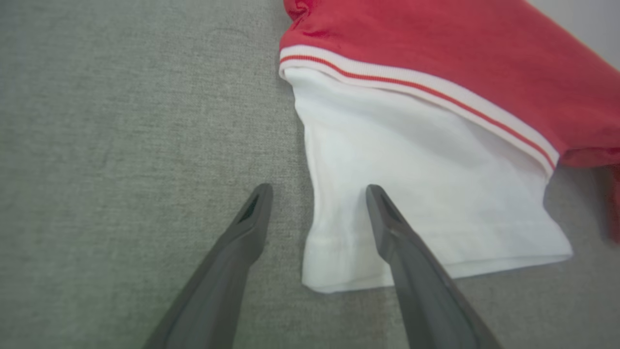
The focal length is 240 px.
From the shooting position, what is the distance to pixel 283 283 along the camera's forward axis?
0.09 metres

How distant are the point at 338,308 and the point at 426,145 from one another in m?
0.09

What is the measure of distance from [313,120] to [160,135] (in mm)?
70

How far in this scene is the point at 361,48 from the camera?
124 millimetres

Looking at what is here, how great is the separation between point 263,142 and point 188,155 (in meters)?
0.03

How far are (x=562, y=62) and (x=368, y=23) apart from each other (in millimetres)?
103

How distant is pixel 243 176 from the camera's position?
0.10 meters

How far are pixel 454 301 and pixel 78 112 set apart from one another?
152mm

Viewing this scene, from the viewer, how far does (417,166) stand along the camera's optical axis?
123mm

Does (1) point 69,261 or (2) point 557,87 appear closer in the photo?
(1) point 69,261

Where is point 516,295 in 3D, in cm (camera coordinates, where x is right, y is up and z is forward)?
(10.7, -5.8, 11.7)

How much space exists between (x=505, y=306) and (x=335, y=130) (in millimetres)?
123

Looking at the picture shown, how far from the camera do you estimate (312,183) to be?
4.25 inches

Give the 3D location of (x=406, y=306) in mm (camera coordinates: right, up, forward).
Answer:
(29, -37, 70)

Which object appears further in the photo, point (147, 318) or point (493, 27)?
point (493, 27)

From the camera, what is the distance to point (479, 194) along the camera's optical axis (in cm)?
12.4

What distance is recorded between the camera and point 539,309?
118 millimetres

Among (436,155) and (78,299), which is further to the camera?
(436,155)

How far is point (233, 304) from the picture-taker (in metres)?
0.07

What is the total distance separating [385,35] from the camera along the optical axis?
4.78 inches

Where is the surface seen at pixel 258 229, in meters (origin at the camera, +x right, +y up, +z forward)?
(-0.018, -0.016, 0.084)
